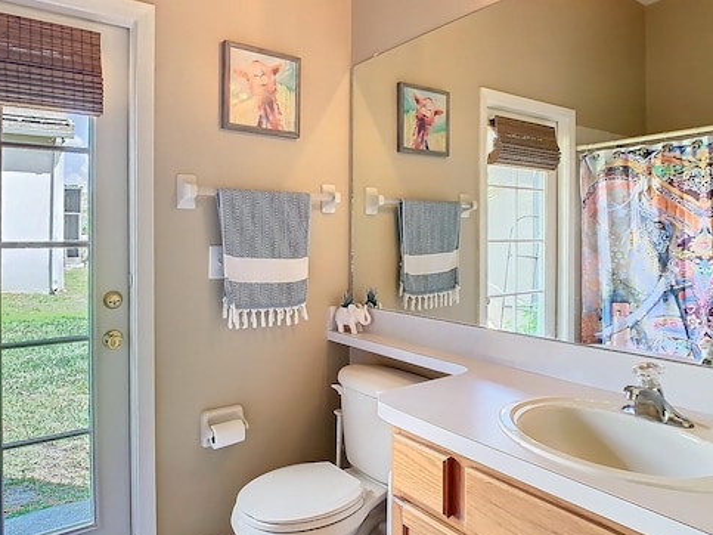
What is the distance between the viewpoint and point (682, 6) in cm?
132

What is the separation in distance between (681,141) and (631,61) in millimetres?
273

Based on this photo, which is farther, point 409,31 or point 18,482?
point 409,31

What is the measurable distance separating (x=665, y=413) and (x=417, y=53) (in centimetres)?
147

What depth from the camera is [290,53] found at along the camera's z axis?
6.45 ft

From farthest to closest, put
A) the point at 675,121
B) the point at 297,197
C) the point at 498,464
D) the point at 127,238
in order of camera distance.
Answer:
the point at 297,197 → the point at 127,238 → the point at 675,121 → the point at 498,464

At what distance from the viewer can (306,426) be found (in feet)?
6.90

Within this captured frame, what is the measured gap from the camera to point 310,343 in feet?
6.88

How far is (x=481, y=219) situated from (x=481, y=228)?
0.10ft

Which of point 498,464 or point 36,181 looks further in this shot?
point 36,181

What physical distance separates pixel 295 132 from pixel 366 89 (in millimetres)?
407

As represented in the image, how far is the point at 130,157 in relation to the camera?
1.62 metres

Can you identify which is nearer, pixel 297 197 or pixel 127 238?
pixel 127 238

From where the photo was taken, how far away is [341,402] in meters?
1.97

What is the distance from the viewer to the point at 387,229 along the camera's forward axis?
83.3 inches

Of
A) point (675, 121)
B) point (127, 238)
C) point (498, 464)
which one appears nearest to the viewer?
point (498, 464)

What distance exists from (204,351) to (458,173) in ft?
3.79

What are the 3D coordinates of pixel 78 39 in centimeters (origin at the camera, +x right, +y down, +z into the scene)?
(-91, -74, 149)

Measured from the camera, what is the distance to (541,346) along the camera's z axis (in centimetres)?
154

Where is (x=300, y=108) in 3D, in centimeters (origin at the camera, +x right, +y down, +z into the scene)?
(-24, -66, 200)

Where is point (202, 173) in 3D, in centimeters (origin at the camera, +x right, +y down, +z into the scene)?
(-57, -35, 175)

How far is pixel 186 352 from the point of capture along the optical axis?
69.3 inches

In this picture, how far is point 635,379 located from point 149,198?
5.07ft
